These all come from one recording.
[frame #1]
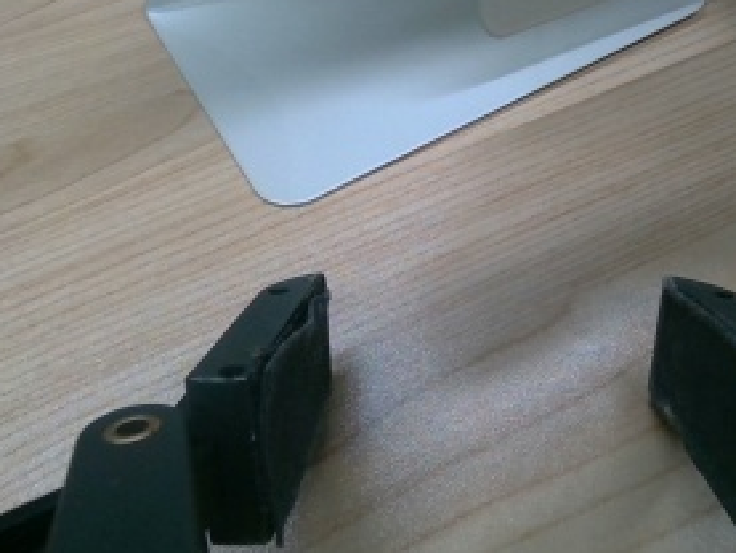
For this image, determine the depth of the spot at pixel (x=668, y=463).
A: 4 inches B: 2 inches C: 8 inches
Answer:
A: 4 inches
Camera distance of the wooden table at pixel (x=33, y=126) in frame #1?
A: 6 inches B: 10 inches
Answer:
A: 6 inches
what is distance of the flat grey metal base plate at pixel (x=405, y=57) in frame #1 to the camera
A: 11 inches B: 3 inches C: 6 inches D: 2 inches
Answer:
C: 6 inches
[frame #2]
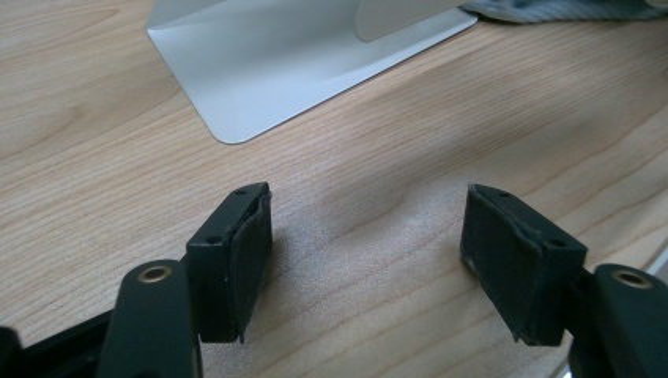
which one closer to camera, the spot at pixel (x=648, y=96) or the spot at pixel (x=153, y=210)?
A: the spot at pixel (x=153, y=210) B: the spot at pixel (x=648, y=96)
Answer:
A: the spot at pixel (x=153, y=210)
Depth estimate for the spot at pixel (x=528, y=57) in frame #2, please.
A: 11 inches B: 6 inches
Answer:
B: 6 inches
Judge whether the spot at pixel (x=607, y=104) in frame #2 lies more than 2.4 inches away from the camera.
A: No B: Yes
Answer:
B: Yes
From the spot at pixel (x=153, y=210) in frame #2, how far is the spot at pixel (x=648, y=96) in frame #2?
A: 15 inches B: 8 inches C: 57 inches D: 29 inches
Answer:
B: 8 inches
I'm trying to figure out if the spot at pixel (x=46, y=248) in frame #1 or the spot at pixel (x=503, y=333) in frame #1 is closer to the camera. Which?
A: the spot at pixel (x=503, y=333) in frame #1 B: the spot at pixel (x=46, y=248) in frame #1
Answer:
A: the spot at pixel (x=503, y=333) in frame #1
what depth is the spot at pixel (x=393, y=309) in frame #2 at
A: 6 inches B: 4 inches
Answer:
B: 4 inches
